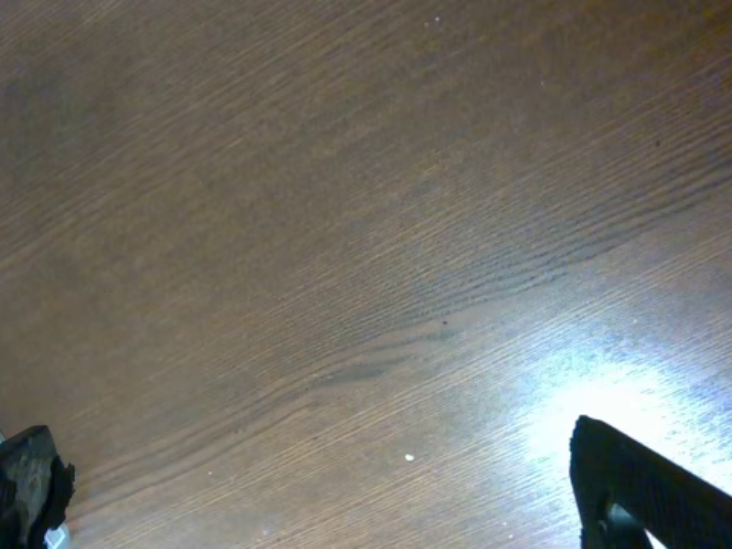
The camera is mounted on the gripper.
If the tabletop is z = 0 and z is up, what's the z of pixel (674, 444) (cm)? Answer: It's 0.0 centimeters up.
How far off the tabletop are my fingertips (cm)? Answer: The tips are 21.6 centimeters up.
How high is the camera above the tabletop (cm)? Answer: The camera is at 30.6 centimeters.
